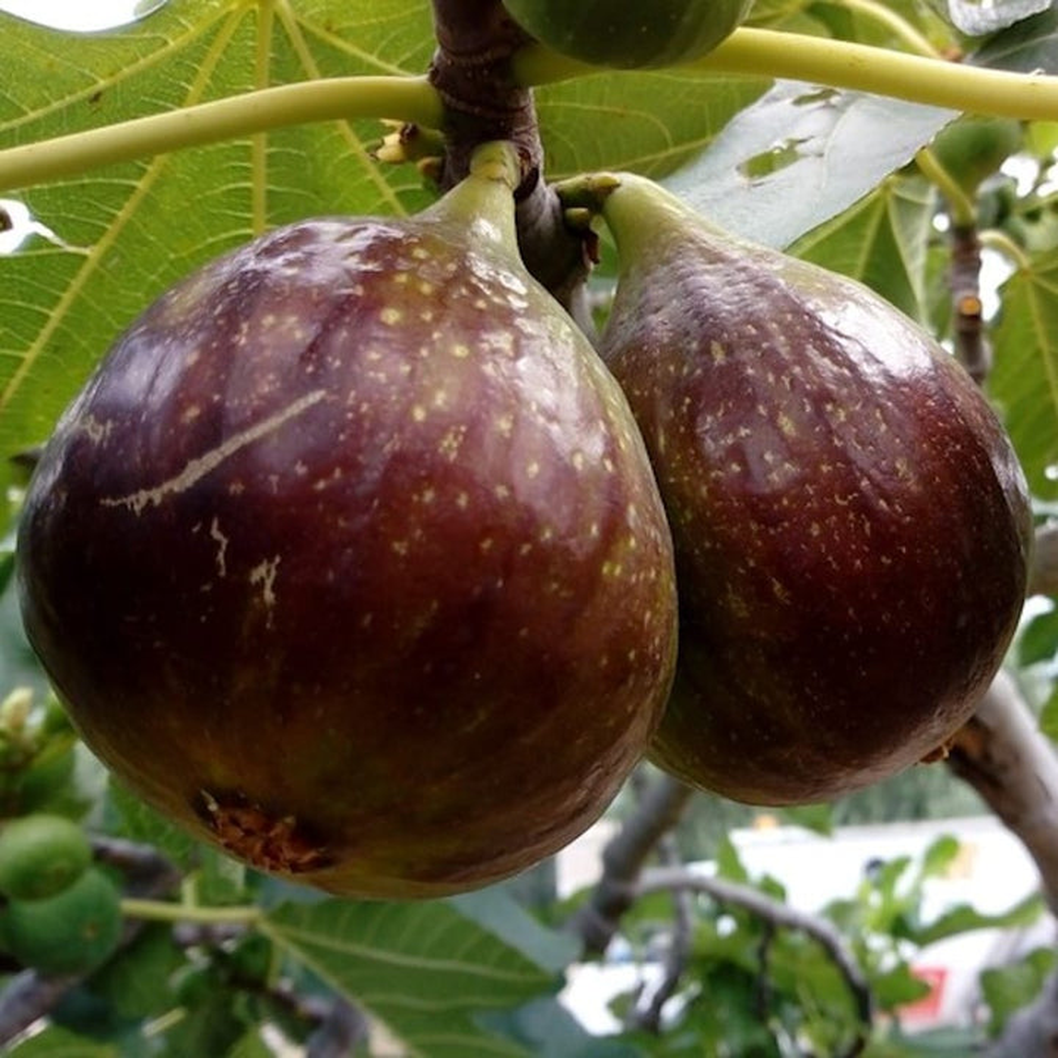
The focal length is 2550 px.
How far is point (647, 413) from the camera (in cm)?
23.4
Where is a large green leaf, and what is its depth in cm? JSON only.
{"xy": [803, 157], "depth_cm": 27.2}
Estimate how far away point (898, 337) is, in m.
0.236
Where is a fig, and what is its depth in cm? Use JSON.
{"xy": [359, 556], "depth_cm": 20.9}
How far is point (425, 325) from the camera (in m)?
0.217
